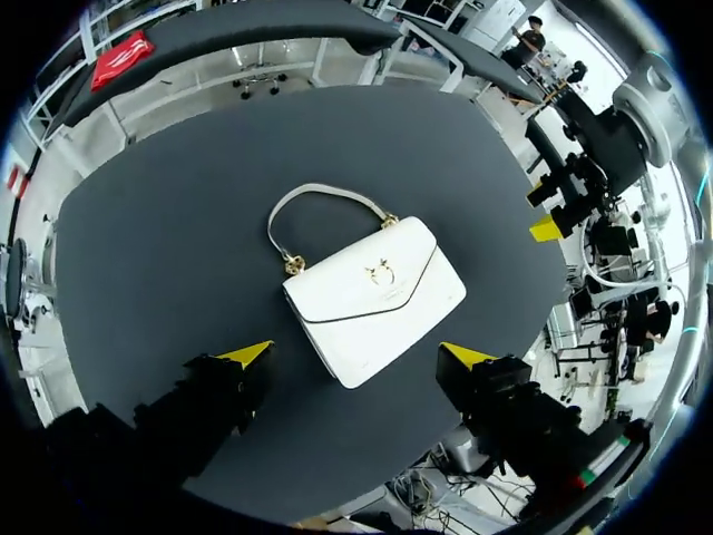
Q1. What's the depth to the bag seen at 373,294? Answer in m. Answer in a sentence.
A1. From where the picture was taken, the bag seen at 373,294 is about 0.247 meters away.

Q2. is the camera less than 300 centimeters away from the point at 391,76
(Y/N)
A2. Y

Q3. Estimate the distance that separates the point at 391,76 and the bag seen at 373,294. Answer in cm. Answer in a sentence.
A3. The actual distance between the point at 391,76 and the bag seen at 373,294 is close to 238.8 centimeters.

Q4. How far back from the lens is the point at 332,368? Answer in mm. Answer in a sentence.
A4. From where the picture was taken, the point at 332,368 is about 218 millimeters away.

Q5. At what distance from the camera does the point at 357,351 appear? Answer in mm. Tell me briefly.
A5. The point at 357,351 is at a depth of 230 millimeters.

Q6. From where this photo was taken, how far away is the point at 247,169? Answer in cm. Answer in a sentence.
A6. Seen from the camera, the point at 247,169 lies at a depth of 30.5 centimeters.

